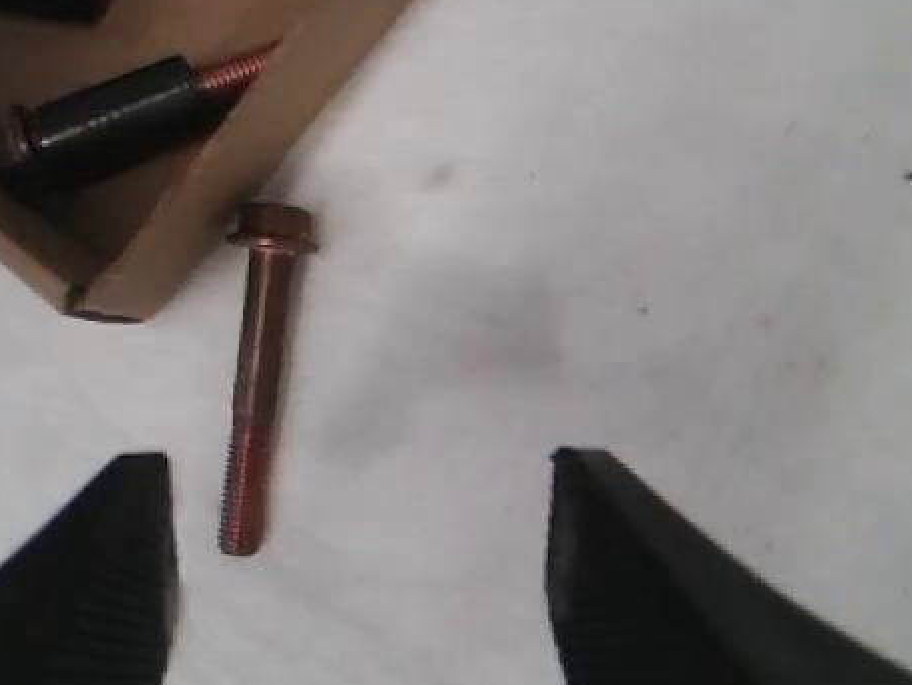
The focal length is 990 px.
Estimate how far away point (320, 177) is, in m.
0.226
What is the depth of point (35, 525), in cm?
22.0
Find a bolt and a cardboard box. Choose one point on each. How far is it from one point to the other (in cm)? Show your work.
Bolt: pixel (258, 390), depth ≈ 21.5 cm
Cardboard box: pixel (207, 195), depth ≈ 20.0 cm
Difference across the image ≈ 4.2 cm
Depth difference = 21.5 - 20.0 = 1.5 cm
Straight-line distance = √(difference across the image² + depth difference²) = √(4.2² + 1.5²) = 4.5 cm
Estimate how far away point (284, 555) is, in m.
0.216
